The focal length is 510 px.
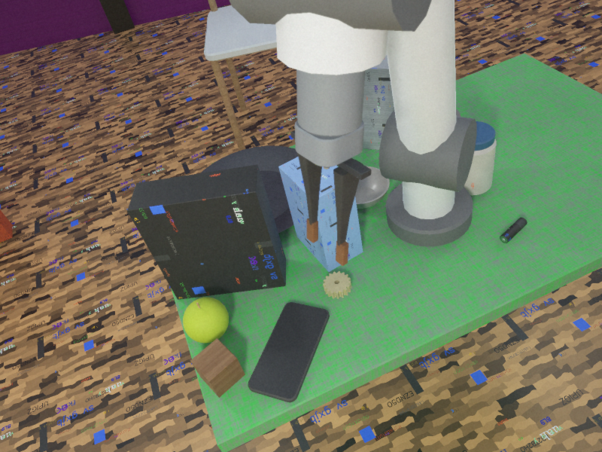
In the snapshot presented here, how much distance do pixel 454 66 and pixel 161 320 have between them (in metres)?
1.247

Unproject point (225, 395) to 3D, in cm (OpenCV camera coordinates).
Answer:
(-9.9, 22.2, 67.3)

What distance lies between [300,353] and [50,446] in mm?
1022

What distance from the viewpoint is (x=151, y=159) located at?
87.66 inches

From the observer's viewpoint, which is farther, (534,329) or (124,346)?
(124,346)

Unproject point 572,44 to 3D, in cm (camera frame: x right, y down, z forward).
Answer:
(120.7, -80.8, 227.7)

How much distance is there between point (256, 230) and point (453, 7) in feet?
1.181

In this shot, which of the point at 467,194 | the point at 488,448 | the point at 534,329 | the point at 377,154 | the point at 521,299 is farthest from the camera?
the point at 534,329

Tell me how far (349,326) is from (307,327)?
59 mm

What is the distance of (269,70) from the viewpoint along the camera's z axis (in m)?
2.610

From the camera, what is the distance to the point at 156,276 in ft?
5.641

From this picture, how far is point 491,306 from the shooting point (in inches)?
27.41

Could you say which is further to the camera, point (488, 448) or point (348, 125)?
point (488, 448)

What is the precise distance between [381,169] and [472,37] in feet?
6.744

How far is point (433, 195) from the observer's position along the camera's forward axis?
0.747 meters

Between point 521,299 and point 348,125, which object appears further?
point 521,299

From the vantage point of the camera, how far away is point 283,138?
2.161 metres

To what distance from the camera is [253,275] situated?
0.765m

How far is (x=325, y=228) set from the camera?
729mm

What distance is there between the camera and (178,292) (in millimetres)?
791

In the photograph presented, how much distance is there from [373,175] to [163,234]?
386 mm

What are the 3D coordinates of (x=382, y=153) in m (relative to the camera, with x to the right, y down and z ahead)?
(0.115, -0.102, 0.720)

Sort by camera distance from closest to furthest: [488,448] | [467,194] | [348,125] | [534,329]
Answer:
1. [348,125]
2. [467,194]
3. [488,448]
4. [534,329]
